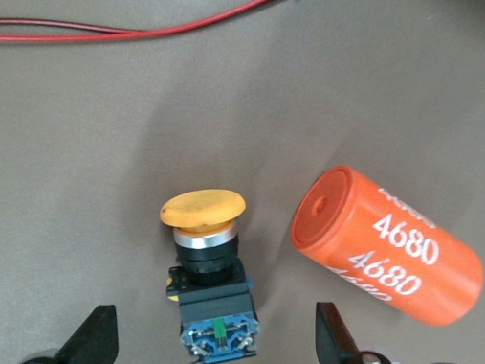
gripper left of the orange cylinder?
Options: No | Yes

Yes

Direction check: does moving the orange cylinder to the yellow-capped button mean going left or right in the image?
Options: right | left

left

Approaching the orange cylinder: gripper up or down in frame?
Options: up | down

up

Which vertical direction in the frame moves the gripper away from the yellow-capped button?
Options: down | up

down

